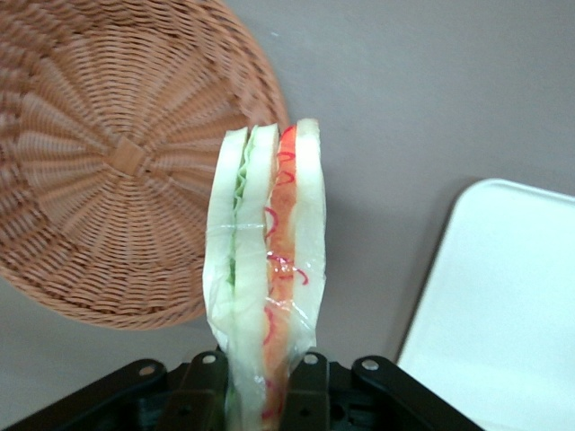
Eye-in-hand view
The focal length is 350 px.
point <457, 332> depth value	34.8 cm
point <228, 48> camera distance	25.5 cm
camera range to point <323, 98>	30.4 cm
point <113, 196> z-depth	32.1 cm
